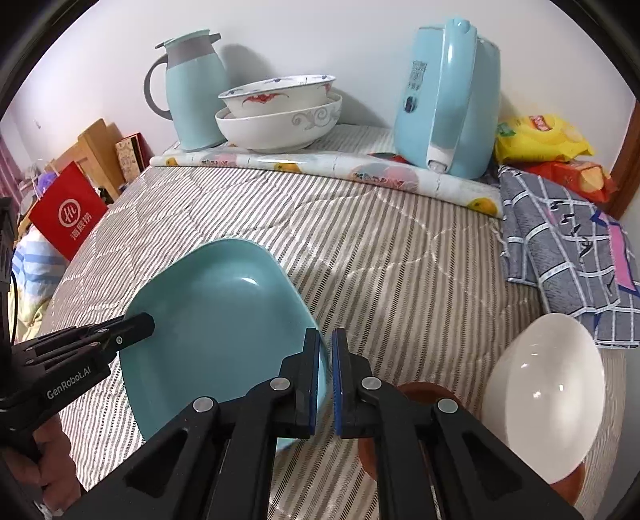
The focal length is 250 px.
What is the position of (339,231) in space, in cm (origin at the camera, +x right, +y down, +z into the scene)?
(1.4, -4.1, 24.5)

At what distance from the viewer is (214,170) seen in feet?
1.100

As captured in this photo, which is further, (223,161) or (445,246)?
(223,161)

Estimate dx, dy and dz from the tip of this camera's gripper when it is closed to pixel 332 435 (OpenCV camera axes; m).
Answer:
(0.004, 0.077, 0.015)

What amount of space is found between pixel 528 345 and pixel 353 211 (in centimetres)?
20.9

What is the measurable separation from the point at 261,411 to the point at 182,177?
1.339 feet

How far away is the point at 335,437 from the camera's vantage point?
0.144 m

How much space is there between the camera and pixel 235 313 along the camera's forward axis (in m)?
0.159

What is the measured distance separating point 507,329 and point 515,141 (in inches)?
10.28

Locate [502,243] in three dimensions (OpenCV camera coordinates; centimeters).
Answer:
(19.4, -3.1, 21.8)

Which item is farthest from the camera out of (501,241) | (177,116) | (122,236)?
(177,116)

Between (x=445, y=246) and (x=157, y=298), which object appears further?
(x=445, y=246)

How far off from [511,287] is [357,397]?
21.3cm

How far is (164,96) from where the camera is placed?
16.47 inches

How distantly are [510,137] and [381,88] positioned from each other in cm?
22.8

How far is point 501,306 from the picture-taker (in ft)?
0.606

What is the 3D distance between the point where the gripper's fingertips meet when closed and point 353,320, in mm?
67

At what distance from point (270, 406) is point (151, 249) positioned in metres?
0.287

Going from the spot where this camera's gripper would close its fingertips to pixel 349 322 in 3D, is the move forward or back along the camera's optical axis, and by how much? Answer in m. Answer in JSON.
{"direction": "forward", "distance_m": 0.062}

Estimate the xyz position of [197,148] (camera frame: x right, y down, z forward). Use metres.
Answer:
(-0.240, -0.233, 0.374)

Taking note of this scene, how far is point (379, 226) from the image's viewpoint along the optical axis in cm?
24.3

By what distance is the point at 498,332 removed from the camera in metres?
0.173

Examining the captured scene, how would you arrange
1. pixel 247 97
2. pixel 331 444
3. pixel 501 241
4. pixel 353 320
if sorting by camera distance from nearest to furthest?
1. pixel 331 444
2. pixel 353 320
3. pixel 501 241
4. pixel 247 97

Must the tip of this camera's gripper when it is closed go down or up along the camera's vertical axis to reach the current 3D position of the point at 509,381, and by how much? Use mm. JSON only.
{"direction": "down", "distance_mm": 25}

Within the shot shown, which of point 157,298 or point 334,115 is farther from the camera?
point 334,115

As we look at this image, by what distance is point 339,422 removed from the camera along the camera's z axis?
0.216 ft

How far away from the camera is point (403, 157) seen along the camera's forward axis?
29.6 cm
